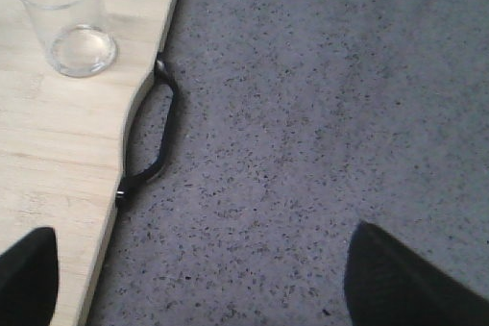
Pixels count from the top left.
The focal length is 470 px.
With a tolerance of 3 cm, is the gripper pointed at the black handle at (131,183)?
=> no
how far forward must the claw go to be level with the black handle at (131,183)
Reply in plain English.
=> In the gripper's forward direction, the gap from the tips to the black handle at (131,183) measures 13.8 cm.
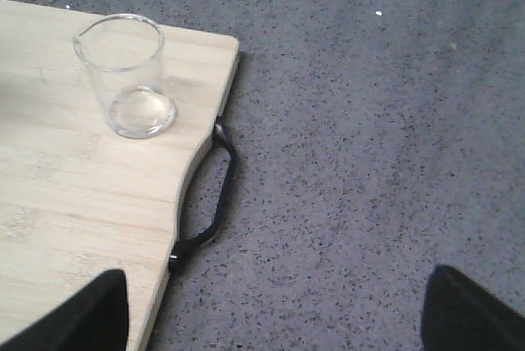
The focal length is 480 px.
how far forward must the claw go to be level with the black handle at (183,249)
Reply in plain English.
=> In the gripper's forward direction, the gap from the tips to the black handle at (183,249) measures 13.6 cm.
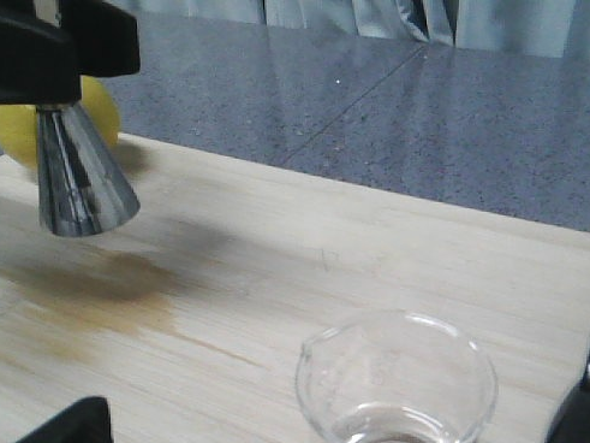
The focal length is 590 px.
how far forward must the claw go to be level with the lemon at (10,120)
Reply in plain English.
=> In the gripper's forward direction, the gap from the tips to the lemon at (10,120) measures 22.9 cm.
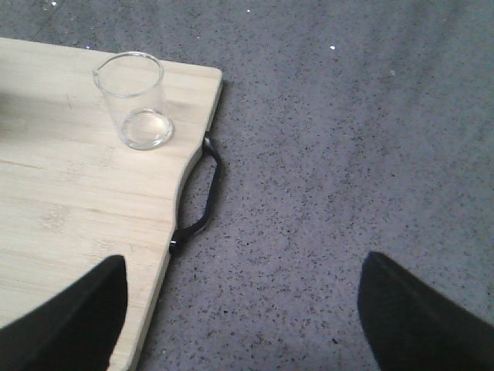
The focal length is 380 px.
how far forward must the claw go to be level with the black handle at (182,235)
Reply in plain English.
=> In the gripper's forward direction, the gap from the tips to the black handle at (182,235) measures 13.8 cm.
